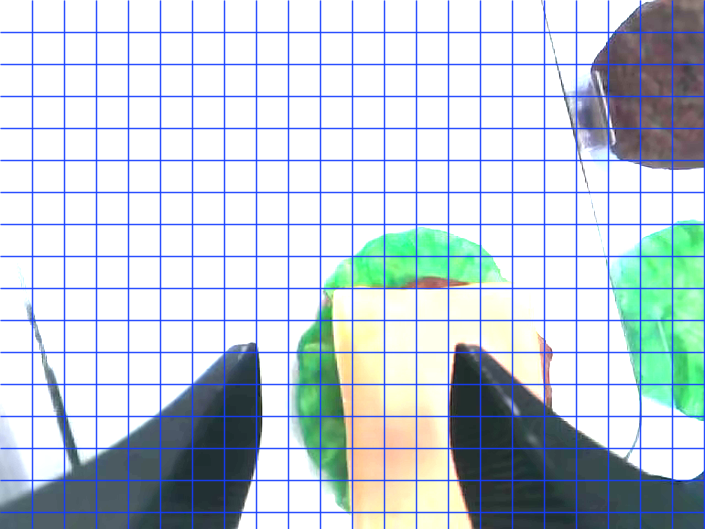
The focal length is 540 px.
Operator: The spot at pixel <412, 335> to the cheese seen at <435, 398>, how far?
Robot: 0.023m.
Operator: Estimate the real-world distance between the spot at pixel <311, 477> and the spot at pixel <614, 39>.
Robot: 0.263m.
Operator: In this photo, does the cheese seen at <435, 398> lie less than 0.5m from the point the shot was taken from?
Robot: Yes.
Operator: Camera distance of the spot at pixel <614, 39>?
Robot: 0.289m.
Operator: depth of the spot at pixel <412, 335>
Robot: 0.183m.
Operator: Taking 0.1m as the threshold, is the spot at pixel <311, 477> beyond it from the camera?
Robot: Yes.
